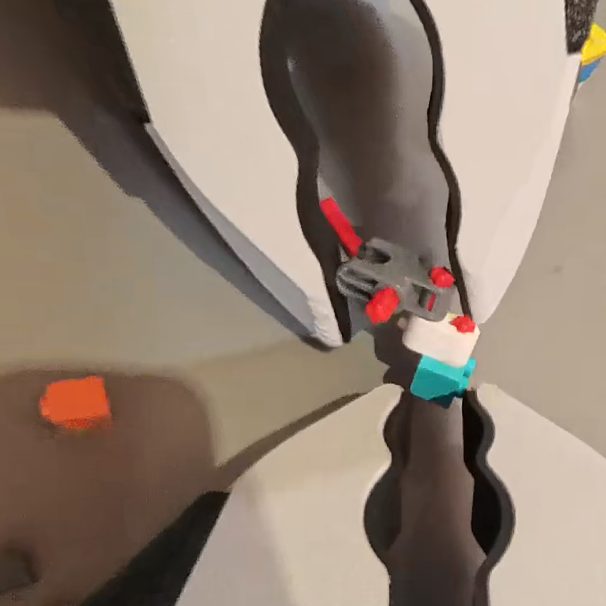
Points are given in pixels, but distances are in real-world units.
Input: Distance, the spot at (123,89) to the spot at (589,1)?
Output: around 0.078 meters
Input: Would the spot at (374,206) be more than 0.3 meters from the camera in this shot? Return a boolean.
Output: false
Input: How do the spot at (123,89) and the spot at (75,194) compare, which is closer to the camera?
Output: the spot at (123,89)
